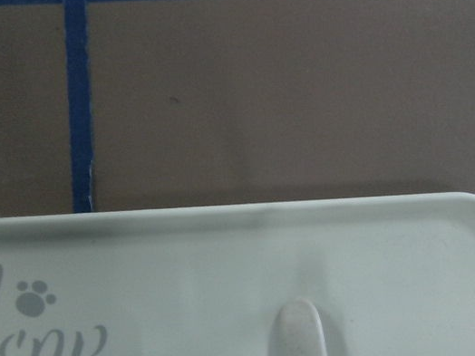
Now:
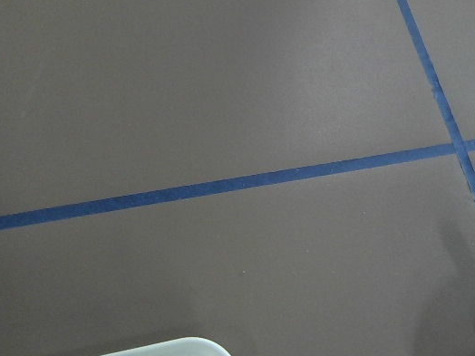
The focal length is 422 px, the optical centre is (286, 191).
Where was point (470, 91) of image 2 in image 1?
out of view
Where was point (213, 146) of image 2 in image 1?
out of view
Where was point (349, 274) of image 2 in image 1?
out of view
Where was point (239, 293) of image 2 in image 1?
out of view
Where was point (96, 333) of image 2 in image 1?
[321, 168]
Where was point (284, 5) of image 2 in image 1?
out of view
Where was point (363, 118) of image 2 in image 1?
out of view
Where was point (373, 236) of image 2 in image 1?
out of view
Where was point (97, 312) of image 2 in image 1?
[322, 138]
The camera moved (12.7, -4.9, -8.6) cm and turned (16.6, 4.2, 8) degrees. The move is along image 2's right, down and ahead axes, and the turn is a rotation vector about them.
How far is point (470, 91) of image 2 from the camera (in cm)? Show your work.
Same point in image 1: out of view, so can't triangulate
Estimated depth ~ 37.4 cm
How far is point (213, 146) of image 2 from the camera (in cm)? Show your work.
Same point in image 1: out of view, so can't triangulate
Estimated depth ~ 32.5 cm
